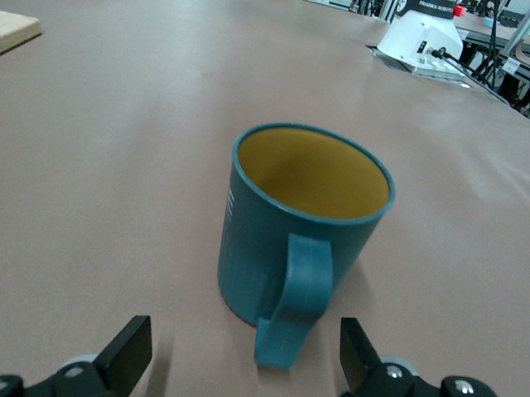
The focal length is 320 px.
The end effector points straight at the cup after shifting 2.0 cm right and 5.3 cm up.
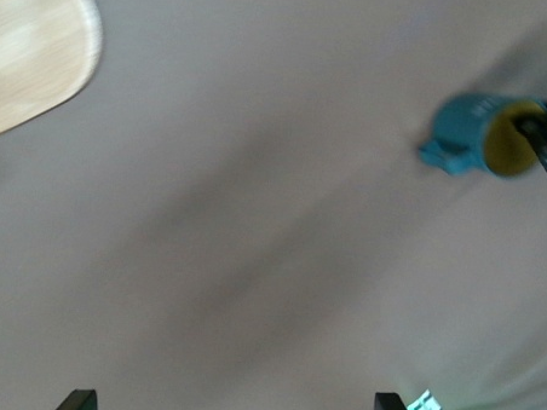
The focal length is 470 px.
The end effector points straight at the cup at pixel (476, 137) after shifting 21.1 cm right and 12.0 cm up.
